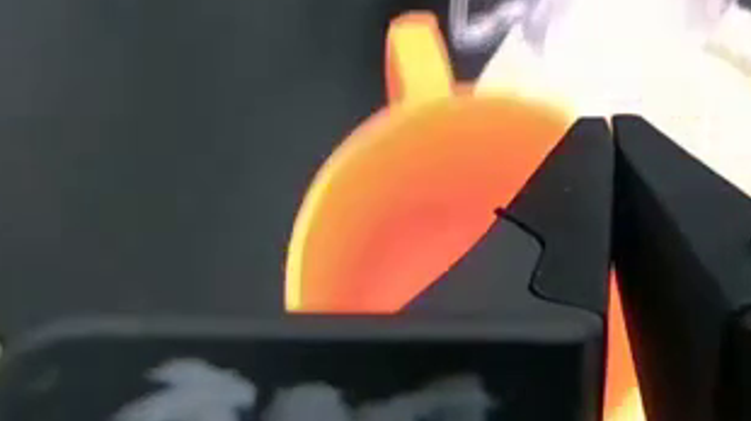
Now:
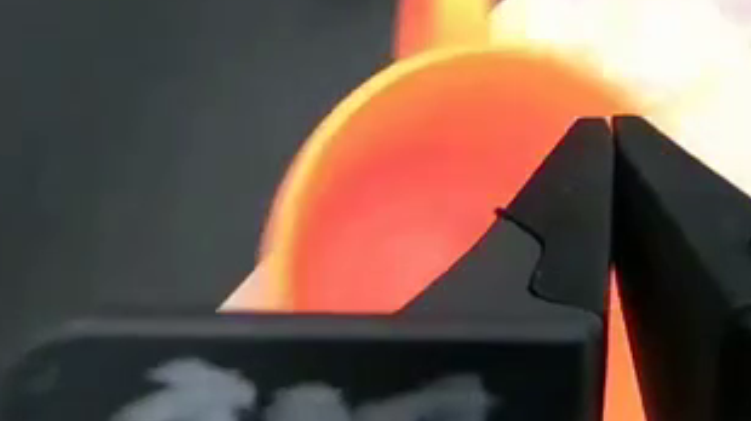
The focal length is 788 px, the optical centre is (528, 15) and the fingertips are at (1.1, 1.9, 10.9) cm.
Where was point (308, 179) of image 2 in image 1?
[313, 226]
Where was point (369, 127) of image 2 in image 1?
[361, 178]
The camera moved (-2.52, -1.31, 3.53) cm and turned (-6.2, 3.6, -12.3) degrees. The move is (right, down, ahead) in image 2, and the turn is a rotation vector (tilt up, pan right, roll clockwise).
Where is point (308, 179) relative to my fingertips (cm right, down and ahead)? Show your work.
Match in image 1: (313, 226)
Lens distortion: small
Corrected for the turn = (313, 226) rotated by (6.2, -3.6, 12.3) degrees = (233, 85)
Disparity in y = 85 - 179 = -94 px
Pixels from centre = 85 - 15 = 70 px
Depth = (focal length * move down - pixels from centre * move ahead) / disparity = (788 * (-1.31) - 70 * 3.53) / (-94) = (-1032.28 - 247.1) / (-94) = -1279.38 / (-94) = 13.6 cm
Right of the camera = (x - centre x) * depth / focal length = (308 - 528) * 13.6 / 788 = -3.8 cm
Down from the camera = (y - centre y) * depth / focal length = (179 - 15) * 13.6 / 788 = 2.8 cm
From the fingertips = (right, down, depth) - fingertips = (-3.8, 2.8, 13.6) - (1.1, 1.9, 10.9) = (-4.9, 0.9, 2.7) cm
Between the fingers? no
